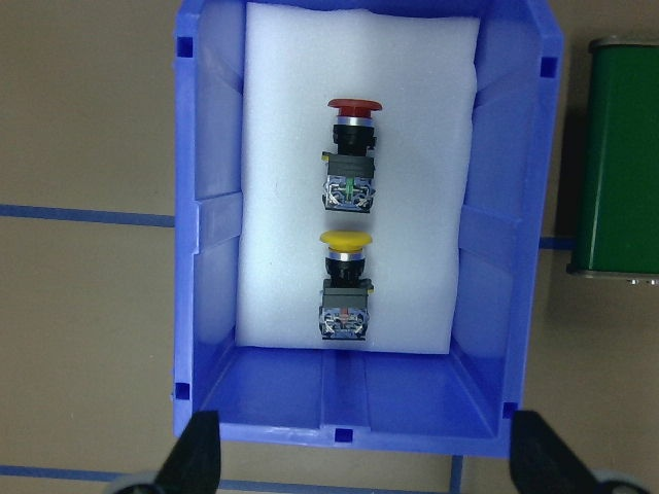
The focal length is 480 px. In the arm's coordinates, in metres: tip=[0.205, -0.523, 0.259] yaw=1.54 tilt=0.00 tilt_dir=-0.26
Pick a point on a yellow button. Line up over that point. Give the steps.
Yellow button: at (342, 241)
Where the gripper would land: (351, 296)
Offset right in the picture ≈ -0.006 m
Offset up in the picture ≈ 0.042 m
Picture right, in the arm's axes = (cos(yaw), sin(yaw)) = (cos(1.54), sin(1.54)) = (0.031, 1.000)
Picture up, in the arm's axes = (-sin(yaw), cos(yaw)) = (-1.000, 0.031)
Move = offset right × picture right + offset up × picture up = -0.006 × (0.031, 1.000) + 0.042 × (-1.000, 0.031) = (-0.042, -0.005) m
New position = tip + move = (0.205, -0.523) + (-0.042, -0.005) = (0.163, -0.528) m
Distance to move = √((-0.042)² + (-0.005)²) = 0.042 m
Lined up to begin with (within 0.02 m)? 0.042 ≥ 0.02, so no
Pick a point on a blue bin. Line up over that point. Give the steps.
Blue bin: at (449, 403)
Where the gripper would land: (351, 296)
Offset right in the picture ≈ 0.063 m
Offset up in the picture ≈ -0.067 m
Picture right, in the arm's axes = (cos(yaw), sin(yaw)) = (cos(1.54), sin(1.54)) = (0.031, 1.000)
Picture up, in the arm's axes = (-sin(yaw), cos(yaw)) = (-1.000, 0.031)
Move = offset right × picture right + offset up × picture up = 0.063 × (0.031, 1.000) + (-0.067) × (-1.000, 0.031) = (0.069, 0.061) m
New position = tip + move = (0.205, -0.523) + (0.069, 0.061) = (0.274, -0.462) m
Distance to move = √(0.069² + 0.061²) = 0.092 m
Lined up to begin with (within 0.02 m)? 0.092 ≥ 0.02, so no
